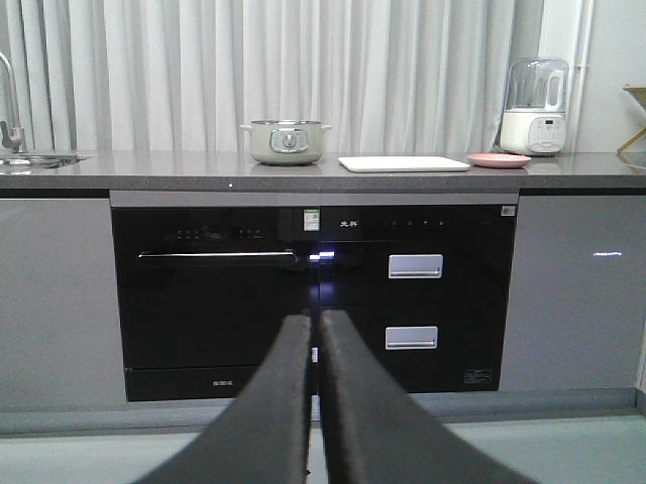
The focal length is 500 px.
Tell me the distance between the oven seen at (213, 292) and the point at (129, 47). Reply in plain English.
It comes to 1.06 meters.
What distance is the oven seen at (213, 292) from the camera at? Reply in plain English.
It's roughly 1.46 meters from the lens.
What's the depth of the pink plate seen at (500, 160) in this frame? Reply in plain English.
Close to 1.55 meters.
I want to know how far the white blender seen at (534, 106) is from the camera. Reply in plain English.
Roughly 1.89 meters.
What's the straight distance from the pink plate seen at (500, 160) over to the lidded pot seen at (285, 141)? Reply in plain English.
Estimated: 0.67 meters.
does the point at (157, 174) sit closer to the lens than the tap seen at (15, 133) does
Yep
